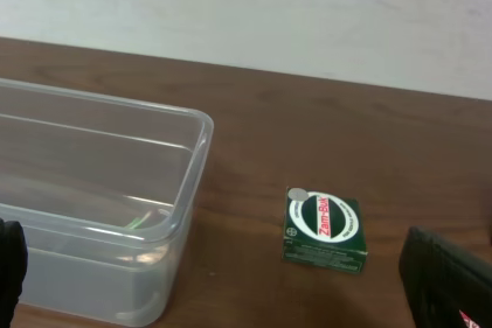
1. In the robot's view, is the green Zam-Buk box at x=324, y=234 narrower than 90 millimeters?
Yes.
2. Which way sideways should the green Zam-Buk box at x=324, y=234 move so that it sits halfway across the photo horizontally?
left
